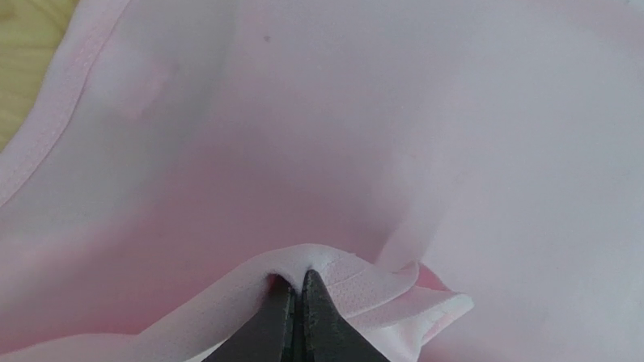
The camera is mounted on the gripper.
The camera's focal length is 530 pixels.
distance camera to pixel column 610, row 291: 349 mm
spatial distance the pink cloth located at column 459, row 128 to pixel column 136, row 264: 170 mm
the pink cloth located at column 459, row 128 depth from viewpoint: 273 mm
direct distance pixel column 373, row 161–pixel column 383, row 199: 21 mm
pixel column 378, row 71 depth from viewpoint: 248 mm
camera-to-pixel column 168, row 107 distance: 213 mm
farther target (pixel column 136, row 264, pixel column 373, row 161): pixel column 373, row 161
